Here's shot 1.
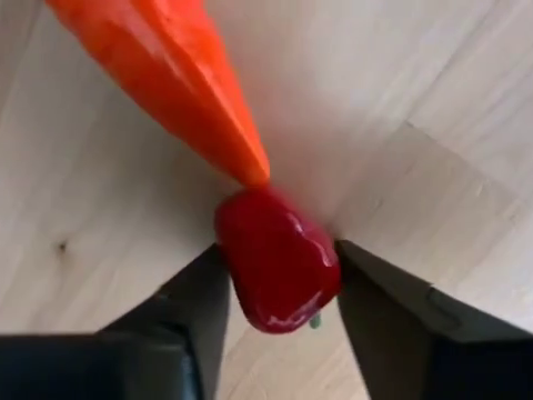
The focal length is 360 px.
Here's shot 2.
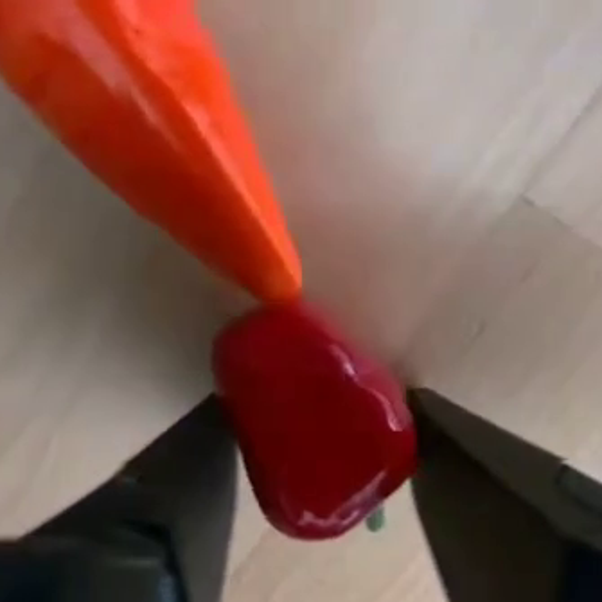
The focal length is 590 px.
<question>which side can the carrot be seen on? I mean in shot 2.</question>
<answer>Left</answer>
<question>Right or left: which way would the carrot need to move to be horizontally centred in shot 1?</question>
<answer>Right</answer>
